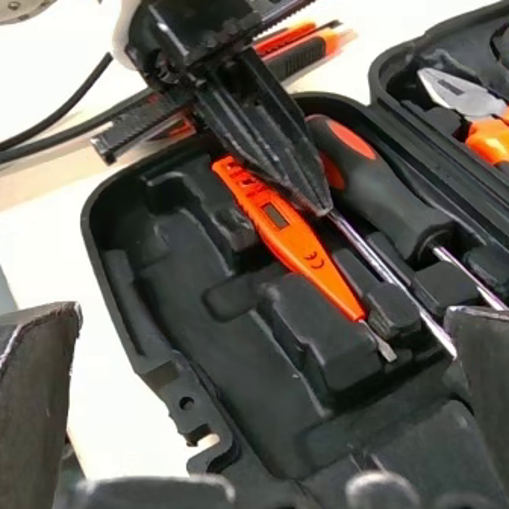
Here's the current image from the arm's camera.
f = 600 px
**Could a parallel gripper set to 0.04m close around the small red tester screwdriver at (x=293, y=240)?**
yes

